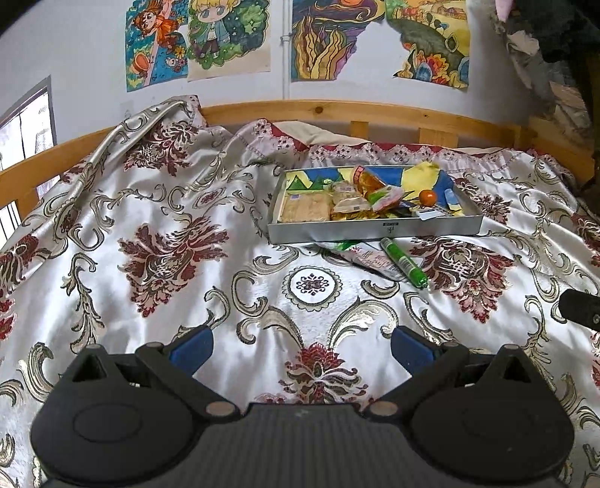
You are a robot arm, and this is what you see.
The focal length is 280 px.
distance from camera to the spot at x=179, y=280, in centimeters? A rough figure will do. About 29 centimeters from the camera.
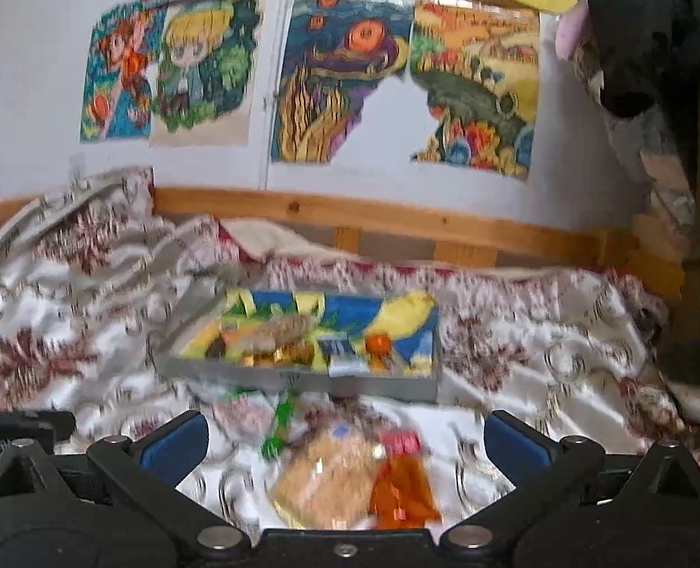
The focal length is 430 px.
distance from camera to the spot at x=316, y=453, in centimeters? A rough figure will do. About 34 centimeters from the camera.
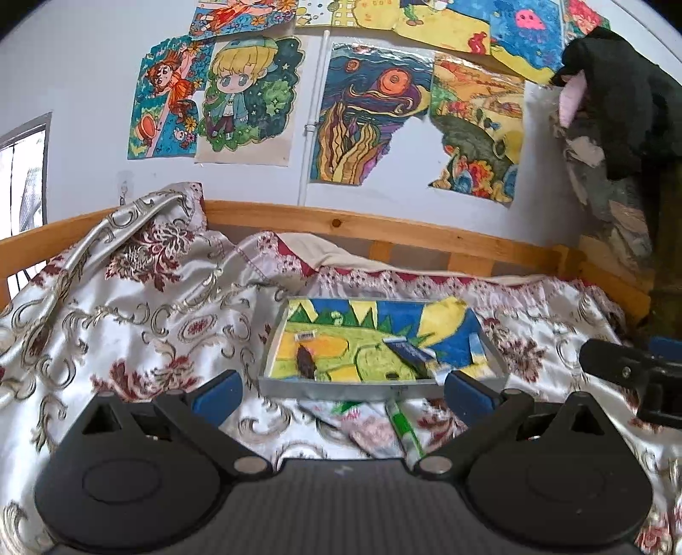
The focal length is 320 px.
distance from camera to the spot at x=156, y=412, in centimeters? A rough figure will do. About 8 centimeters from the camera.
